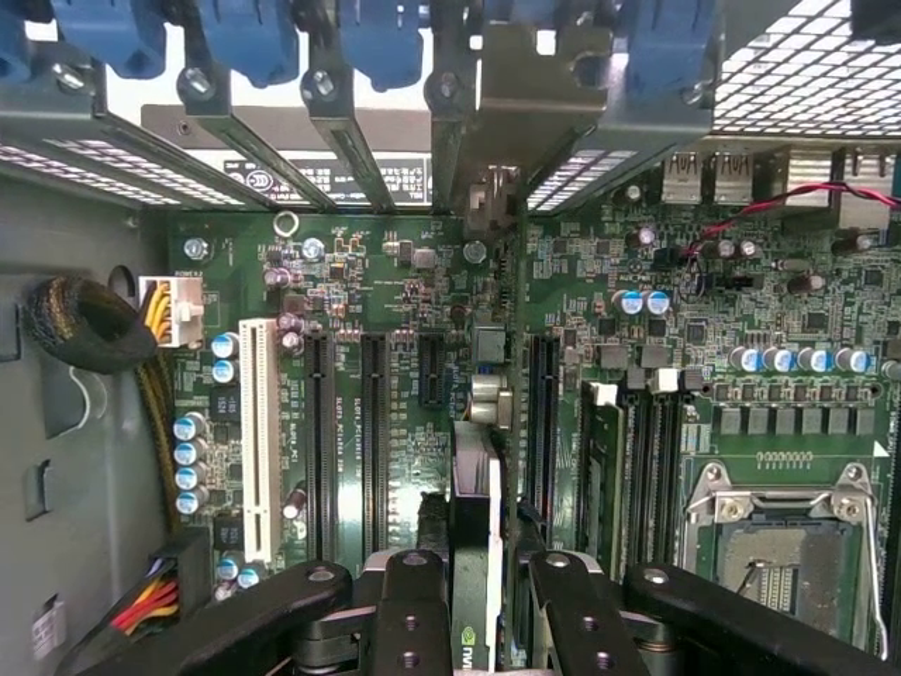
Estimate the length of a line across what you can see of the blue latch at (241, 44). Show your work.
Actual size ≈ 1.3 cm
Opposite edges: (207, 44), (299, 44)
Apparent size = 299 − 207 = 92 px
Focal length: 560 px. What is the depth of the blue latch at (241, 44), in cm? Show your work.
Distance = focal length × actual size ÷ apparent size = 560 × 1.3 ÷ 92 = 7.9 cm
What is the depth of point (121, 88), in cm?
9.0
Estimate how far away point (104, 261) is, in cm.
17.2
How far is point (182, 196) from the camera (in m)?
0.166
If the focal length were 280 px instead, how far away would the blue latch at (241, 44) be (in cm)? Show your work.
Distance = focal length × actual size ÷ apparent size = 280 × 1.3 ÷ 92 = 4.0 cm
